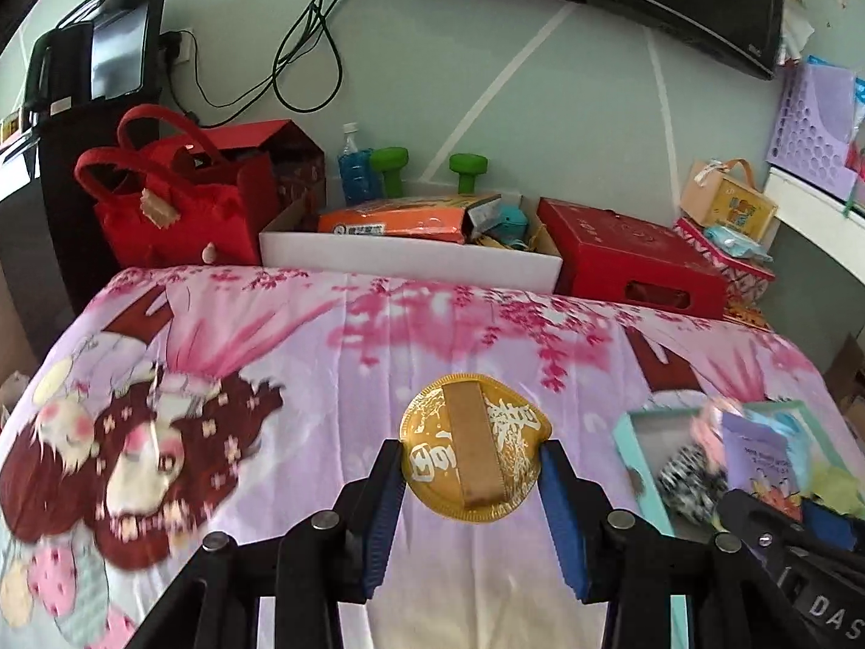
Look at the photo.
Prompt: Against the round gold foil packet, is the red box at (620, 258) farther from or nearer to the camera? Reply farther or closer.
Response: Farther

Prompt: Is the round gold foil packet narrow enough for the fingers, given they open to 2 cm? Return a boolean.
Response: False

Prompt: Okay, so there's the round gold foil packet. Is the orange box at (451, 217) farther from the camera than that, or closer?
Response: Farther

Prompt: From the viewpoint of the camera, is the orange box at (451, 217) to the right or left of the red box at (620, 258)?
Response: Left

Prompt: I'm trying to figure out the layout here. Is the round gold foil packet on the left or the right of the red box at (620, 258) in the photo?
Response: Left

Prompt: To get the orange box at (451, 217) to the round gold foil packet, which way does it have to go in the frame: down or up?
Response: Down

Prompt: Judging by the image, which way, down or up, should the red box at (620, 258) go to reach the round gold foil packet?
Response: Down

